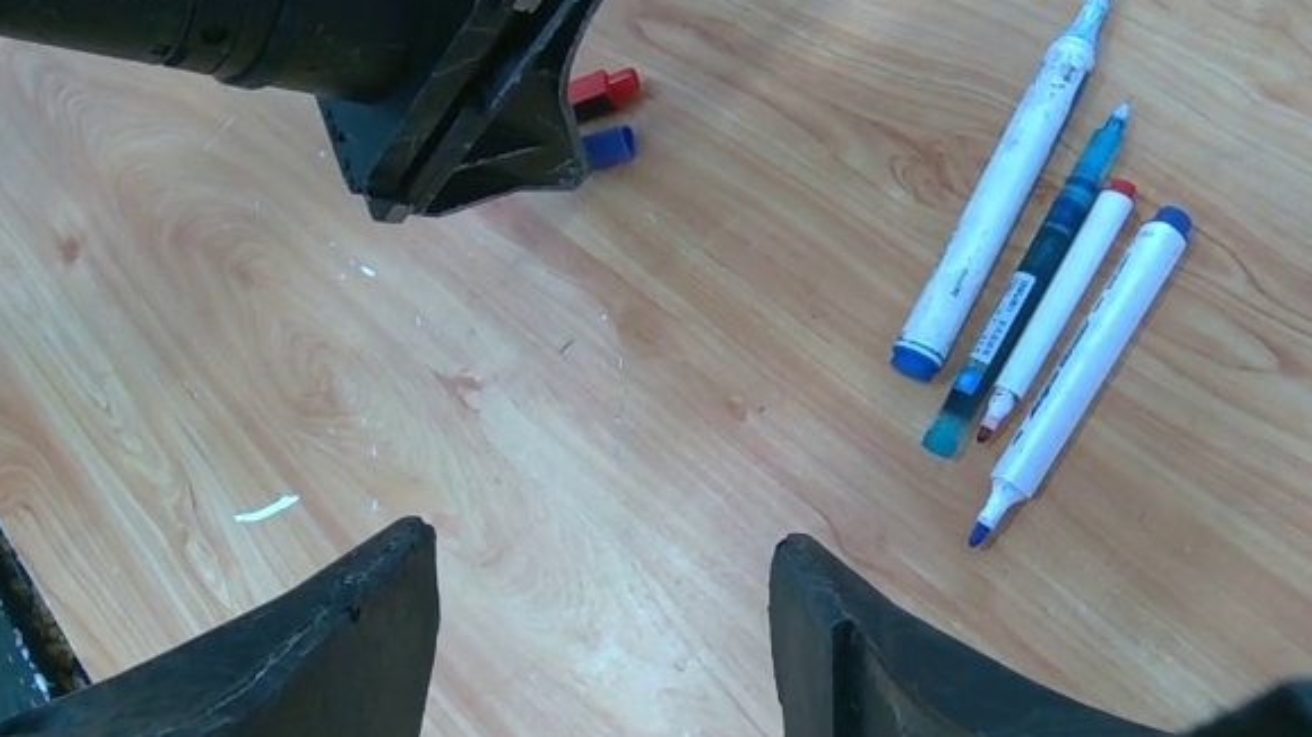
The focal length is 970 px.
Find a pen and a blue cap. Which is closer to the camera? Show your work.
Pen: pixel (1071, 204), depth ≈ 28.7 cm
Blue cap: pixel (611, 143), depth ≈ 36.1 cm
Depths: 28.7 < 36.1
Answer: pen
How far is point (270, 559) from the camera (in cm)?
38.8
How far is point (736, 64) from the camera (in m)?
0.36
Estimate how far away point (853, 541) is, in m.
0.30
